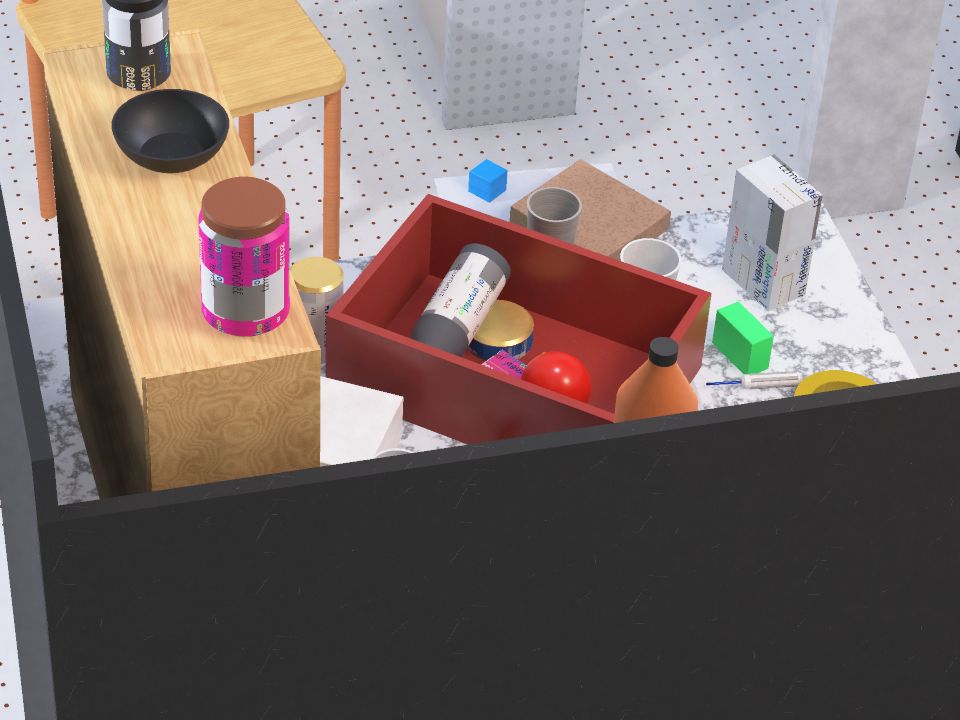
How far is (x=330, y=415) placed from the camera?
2959 mm

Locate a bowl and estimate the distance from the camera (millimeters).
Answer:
(170, 129), 2622 millimeters

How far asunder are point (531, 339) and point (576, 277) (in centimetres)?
9.3

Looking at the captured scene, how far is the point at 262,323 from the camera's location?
239.2 centimetres

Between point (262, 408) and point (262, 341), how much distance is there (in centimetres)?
6.7

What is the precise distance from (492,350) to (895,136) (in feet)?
5.500

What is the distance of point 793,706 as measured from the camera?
2827 millimetres

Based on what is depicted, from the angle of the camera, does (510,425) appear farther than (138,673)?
Yes

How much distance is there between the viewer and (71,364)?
117.85 inches

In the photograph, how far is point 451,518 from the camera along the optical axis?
2481 millimetres

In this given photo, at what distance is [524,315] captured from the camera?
123.81 inches

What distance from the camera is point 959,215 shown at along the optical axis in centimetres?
469.9

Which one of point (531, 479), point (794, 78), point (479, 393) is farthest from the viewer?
point (794, 78)

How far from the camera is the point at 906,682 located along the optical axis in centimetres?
285.0

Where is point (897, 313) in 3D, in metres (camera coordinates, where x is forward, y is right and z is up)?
(4.490, 0.727, 0.081)

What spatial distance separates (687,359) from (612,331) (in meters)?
0.131

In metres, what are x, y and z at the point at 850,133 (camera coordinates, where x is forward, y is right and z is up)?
(4.543, 0.653, 0.399)

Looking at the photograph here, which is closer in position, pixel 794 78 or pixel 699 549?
pixel 699 549
